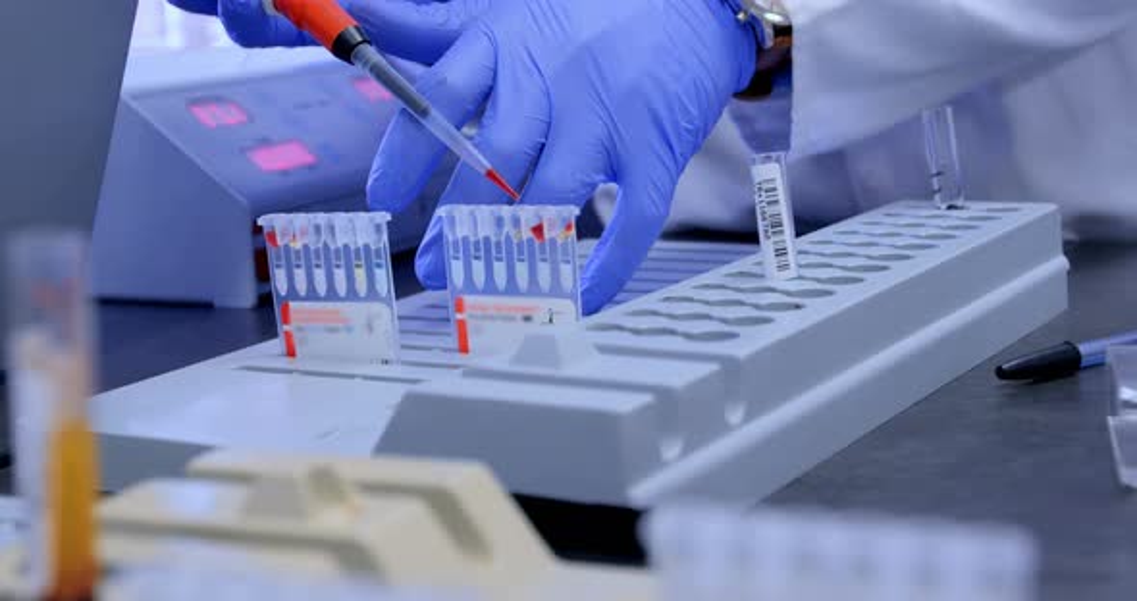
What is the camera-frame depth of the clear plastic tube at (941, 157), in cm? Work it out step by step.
Opposite edges: (936, 107), (949, 209)
Real size across the line of sight: about 3.8 cm
Size in the image = sqrt((949 - 936)^2 + (209 - 107)^2) = 103 px
Focal length: about 3580 px
Depth = focal length * real size / size in the image = 3580 * 3.8 / 103 = 132.1 cm
